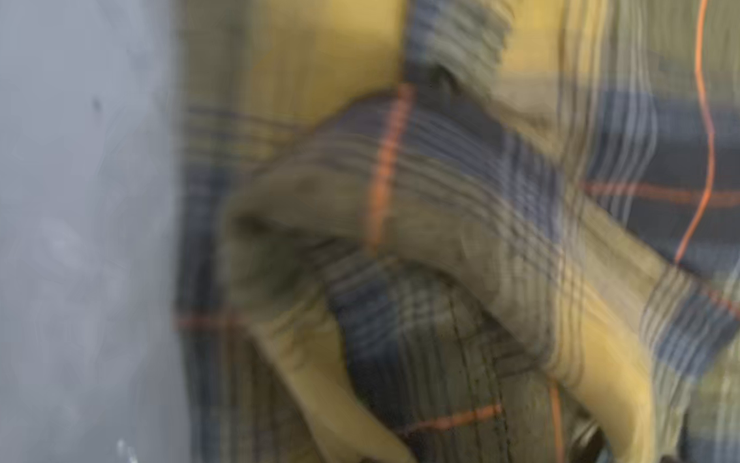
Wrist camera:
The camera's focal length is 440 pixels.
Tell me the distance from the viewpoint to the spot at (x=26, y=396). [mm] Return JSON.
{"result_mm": 99}
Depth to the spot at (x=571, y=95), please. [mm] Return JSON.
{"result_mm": 107}
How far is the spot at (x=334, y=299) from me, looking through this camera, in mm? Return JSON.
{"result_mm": 103}
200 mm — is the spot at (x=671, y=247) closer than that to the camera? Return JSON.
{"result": true}
